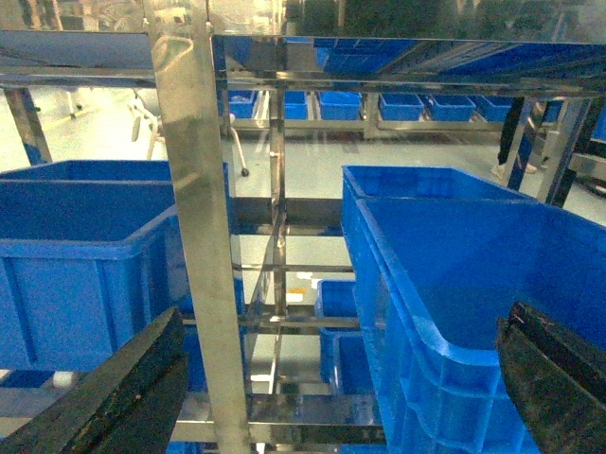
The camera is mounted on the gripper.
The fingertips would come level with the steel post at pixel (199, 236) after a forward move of 0.181 m.
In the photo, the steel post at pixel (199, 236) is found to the left of the gripper.
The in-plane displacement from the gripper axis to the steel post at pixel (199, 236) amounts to 0.094 m left and 0.081 m down.
